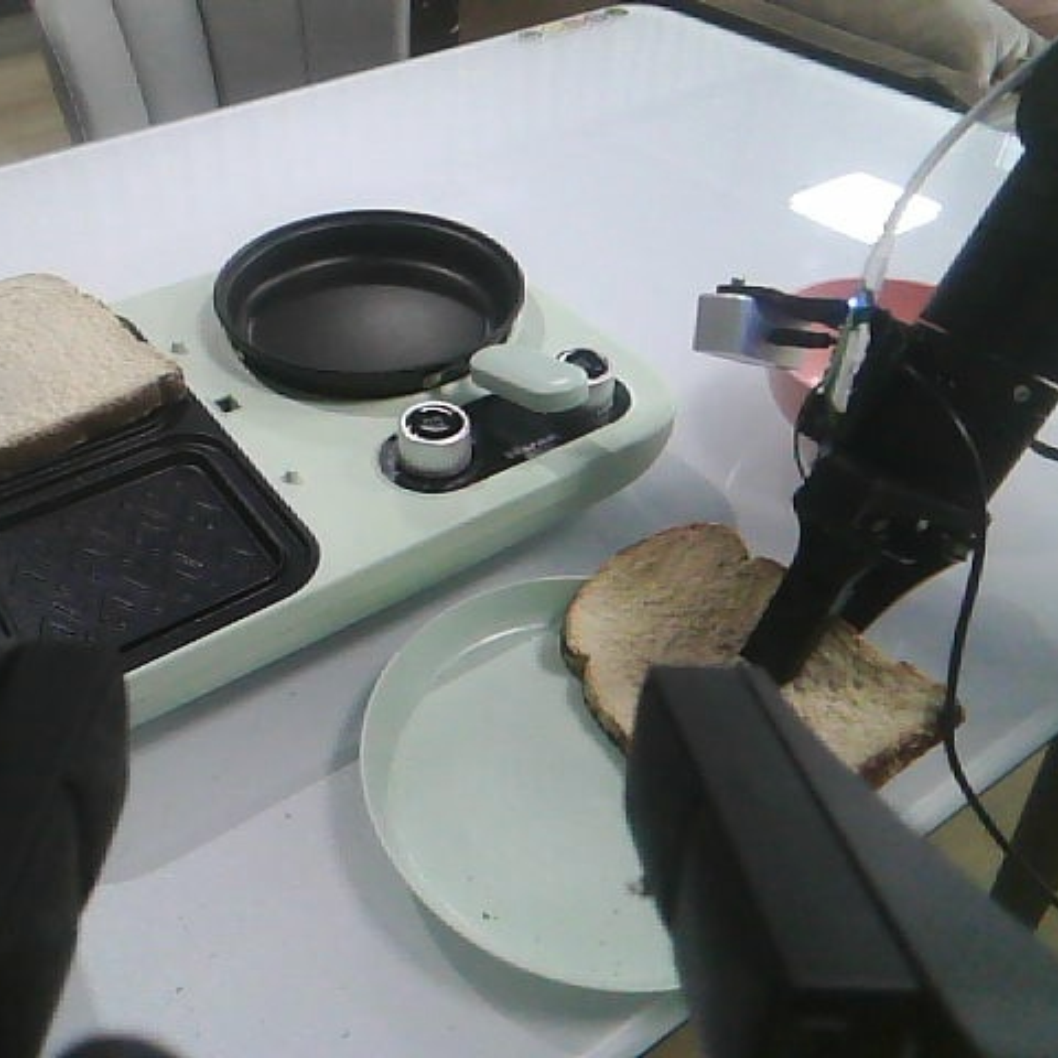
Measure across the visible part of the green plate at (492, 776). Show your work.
True size ≈ 15.4 cm
Edge pixels: (453, 609), (543, 975)
Size in the image = √((543 - 453)² + (975 - 609)²) = 377 px
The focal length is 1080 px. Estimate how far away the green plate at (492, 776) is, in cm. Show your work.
Depth = focal length · true size / size in the image = 1080 · 15.4 / 377 = 44.1 cm
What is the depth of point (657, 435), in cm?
51.4
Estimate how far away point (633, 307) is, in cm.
69.8
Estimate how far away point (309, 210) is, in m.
0.813
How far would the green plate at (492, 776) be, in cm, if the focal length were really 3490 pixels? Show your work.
Depth = focal length · true size / size in the image = 3490 · 15.4 / 377 = 142.6 cm
